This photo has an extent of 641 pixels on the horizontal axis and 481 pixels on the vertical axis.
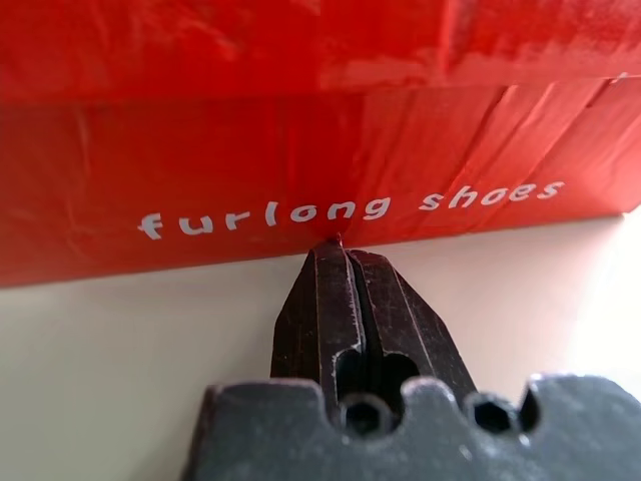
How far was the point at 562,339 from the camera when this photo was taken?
0.353ft

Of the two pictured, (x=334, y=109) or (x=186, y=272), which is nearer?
(x=334, y=109)

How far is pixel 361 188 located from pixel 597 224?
0.095 metres

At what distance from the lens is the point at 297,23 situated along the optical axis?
0.068 metres

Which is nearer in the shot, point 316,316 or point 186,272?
point 316,316

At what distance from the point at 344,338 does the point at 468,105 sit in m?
0.049

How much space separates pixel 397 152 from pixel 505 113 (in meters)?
0.022

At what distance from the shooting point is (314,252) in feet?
0.264

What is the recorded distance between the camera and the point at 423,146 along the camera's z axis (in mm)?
81

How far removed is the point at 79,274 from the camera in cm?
10.1

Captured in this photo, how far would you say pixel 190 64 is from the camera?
71 millimetres

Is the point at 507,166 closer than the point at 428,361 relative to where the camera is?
No

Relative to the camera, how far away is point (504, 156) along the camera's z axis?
90 millimetres

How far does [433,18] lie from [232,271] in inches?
2.85

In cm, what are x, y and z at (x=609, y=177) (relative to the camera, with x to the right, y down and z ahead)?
(7.7, -1.6, 10.2)

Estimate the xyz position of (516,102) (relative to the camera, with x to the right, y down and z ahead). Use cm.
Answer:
(3.9, -2.7, 7.7)

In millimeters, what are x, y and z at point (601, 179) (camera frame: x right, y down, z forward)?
(75, -16, 102)

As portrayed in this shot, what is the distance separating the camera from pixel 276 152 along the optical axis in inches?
2.98

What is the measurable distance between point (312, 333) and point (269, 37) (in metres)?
0.052

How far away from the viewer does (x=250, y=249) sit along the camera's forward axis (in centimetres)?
9.9
